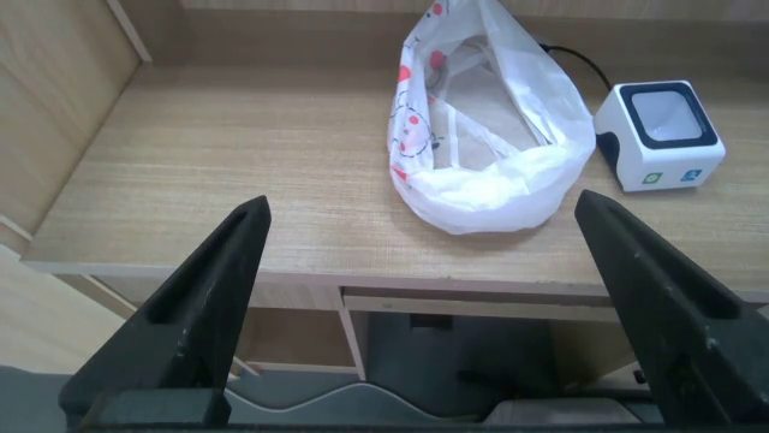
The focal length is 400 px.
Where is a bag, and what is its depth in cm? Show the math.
Position in the image: (493, 134)
Edge pixels: (391, 117), (591, 117)
Apparent span = 591 - 391 = 200 px
Actual span ≈ 23.0 cm
Depth = focal length · actual span / apparent span = 400 · 23.0 / 200 = 46.0 cm
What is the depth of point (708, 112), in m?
0.53
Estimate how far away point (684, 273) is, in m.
0.09
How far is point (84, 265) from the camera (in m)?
0.40
